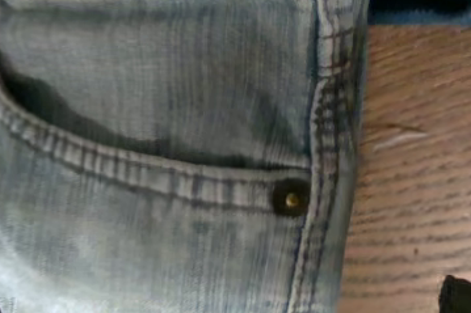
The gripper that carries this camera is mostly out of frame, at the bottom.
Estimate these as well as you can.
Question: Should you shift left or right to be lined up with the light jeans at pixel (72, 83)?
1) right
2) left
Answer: 2) left

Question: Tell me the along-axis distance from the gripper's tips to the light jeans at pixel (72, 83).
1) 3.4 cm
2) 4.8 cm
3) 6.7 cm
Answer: 3) 6.7 cm

